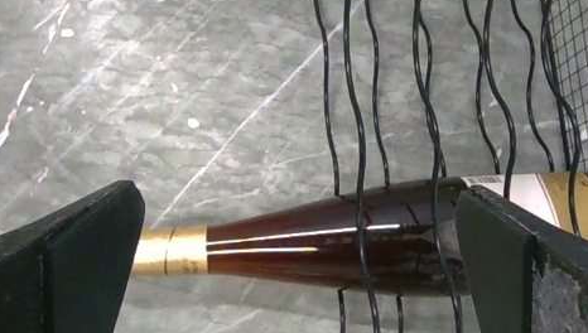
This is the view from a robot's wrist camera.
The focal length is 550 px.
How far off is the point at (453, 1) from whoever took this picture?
424 mm
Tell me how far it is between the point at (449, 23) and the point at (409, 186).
154 mm
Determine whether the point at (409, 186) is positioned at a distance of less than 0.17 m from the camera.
no
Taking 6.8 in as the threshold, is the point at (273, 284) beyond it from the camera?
yes
